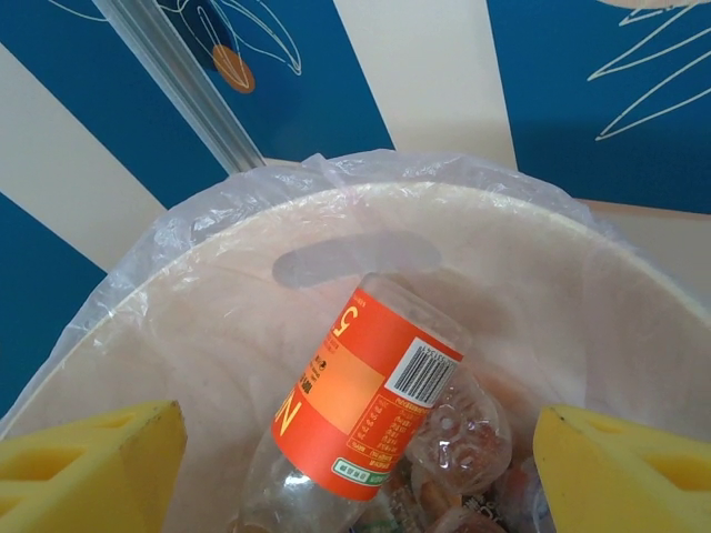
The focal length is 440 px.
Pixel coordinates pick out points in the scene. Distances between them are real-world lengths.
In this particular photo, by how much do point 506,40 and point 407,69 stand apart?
0.287 ft

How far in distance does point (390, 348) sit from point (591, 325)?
7.4 centimetres

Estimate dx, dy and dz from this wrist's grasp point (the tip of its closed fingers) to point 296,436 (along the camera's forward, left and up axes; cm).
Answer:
(9.2, 2.6, -3.9)

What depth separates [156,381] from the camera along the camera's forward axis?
22.5 centimetres

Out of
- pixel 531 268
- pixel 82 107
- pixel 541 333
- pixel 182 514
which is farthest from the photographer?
pixel 82 107

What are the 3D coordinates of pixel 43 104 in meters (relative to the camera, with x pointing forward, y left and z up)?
(0.446, 0.319, 0.167)

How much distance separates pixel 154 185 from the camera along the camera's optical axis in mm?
551

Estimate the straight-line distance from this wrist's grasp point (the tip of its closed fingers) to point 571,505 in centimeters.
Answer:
4.3

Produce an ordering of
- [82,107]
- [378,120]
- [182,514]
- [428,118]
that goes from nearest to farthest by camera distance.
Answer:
1. [182,514]
2. [428,118]
3. [378,120]
4. [82,107]

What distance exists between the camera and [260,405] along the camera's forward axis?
278 millimetres

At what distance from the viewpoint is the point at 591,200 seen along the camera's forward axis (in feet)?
1.132

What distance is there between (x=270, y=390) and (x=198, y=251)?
4.39 inches

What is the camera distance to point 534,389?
217mm

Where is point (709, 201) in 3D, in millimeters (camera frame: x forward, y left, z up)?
(289, -238, 43)

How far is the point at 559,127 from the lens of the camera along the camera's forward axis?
0.309 meters

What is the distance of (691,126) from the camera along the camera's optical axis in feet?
0.845

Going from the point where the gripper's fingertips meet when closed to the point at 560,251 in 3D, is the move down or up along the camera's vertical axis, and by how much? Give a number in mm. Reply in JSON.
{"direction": "up", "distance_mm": 38}

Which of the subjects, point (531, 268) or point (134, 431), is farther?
point (531, 268)

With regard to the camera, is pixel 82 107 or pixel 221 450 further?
pixel 82 107

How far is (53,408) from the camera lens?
0.193 meters

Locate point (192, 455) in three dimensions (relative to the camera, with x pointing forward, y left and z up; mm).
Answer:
(252, 93, -110)

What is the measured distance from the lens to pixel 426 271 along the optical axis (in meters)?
0.209

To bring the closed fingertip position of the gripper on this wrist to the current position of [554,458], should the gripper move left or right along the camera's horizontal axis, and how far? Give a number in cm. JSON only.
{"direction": "right", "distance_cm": 3.9}

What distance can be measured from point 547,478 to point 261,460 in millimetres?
153

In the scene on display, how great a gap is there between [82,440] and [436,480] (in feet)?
0.620

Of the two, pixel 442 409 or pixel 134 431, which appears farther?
pixel 442 409

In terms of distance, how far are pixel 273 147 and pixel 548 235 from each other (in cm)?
49.2
